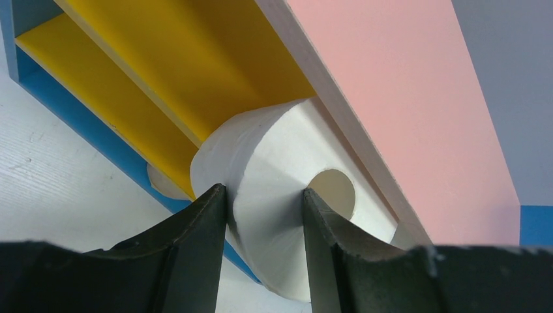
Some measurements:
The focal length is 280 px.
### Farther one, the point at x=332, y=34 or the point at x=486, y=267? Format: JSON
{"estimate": "point at x=332, y=34"}

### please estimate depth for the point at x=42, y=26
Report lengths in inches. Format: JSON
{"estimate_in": 10.4}

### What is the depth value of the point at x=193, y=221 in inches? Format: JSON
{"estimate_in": 3.7}

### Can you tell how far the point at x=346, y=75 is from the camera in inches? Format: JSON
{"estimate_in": 4.8}

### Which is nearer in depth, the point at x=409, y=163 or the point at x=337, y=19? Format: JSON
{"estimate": "point at x=337, y=19"}

